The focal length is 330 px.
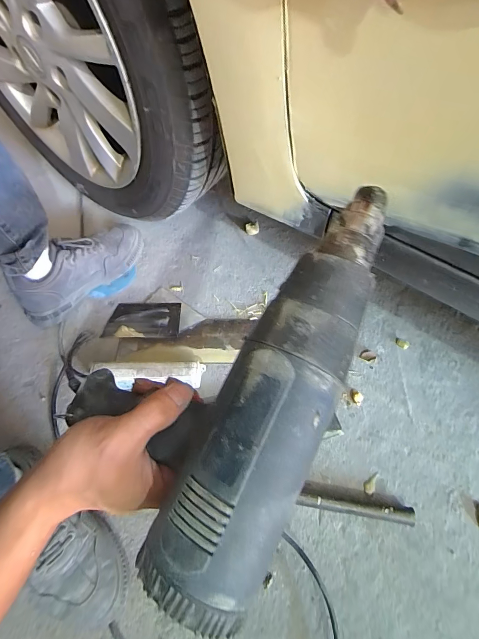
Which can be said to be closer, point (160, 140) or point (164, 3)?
point (164, 3)

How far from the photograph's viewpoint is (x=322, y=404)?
0.611 feet

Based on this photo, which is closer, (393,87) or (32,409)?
(393,87)

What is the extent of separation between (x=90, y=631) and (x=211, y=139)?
0.648 m

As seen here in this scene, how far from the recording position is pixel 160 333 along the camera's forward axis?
23.23 inches

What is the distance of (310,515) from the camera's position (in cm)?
46.0

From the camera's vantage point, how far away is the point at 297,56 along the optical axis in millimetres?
272

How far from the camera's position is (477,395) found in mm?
548

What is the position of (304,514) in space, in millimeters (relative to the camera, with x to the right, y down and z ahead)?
(91, 274, 460)

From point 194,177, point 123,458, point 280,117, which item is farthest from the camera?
point 194,177

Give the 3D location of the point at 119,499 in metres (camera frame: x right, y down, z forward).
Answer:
(-0.076, 0.114, 0.203)

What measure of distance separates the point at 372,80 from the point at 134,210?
503 millimetres

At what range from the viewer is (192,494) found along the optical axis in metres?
0.174

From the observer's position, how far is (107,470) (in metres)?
0.199

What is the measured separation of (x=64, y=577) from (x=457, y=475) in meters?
0.543

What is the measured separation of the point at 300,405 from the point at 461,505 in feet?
1.477

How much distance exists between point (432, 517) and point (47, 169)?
1074 mm

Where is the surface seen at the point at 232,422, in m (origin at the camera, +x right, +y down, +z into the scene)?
(-0.004, 0.057, 0.181)

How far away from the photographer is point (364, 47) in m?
0.244

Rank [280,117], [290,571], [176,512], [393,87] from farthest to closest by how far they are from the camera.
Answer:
1. [290,571]
2. [280,117]
3. [393,87]
4. [176,512]

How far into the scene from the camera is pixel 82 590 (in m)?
0.375

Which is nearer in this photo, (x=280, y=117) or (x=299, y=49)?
(x=299, y=49)

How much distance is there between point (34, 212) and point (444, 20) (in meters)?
0.524
